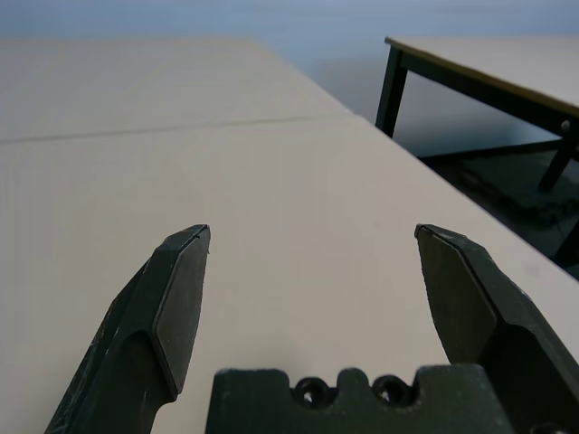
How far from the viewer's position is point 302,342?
0.209 metres

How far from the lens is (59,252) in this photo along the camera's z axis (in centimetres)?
26.1

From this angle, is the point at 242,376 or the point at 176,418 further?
the point at 176,418

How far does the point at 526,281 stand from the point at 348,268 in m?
0.128

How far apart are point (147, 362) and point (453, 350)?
0.257ft

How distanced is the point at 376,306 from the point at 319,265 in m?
0.051

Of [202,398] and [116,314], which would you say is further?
[202,398]

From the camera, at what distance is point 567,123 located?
0.704m

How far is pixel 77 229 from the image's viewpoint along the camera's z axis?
28.4cm

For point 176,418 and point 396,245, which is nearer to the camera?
point 176,418

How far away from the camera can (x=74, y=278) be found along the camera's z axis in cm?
24.1

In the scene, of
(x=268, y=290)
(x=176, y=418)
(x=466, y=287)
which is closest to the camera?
(x=466, y=287)

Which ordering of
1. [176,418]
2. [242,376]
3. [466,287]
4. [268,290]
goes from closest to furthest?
[242,376] → [466,287] → [176,418] → [268,290]

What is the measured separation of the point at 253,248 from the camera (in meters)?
0.275

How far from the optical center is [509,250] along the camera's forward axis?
11.11 inches

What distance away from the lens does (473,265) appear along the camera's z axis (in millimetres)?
93

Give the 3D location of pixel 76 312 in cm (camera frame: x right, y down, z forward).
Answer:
(-12.7, 5.9, 21.7)

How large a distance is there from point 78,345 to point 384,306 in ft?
0.603

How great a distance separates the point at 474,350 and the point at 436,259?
31 mm

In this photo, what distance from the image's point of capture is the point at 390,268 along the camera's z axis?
26.1cm

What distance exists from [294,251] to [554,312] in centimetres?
17.9

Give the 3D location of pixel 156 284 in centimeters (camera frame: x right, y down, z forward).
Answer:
(-3.2, 1.7, 8.9)

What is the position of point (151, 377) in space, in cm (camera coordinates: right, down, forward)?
(-3.0, 3.7, 8.1)
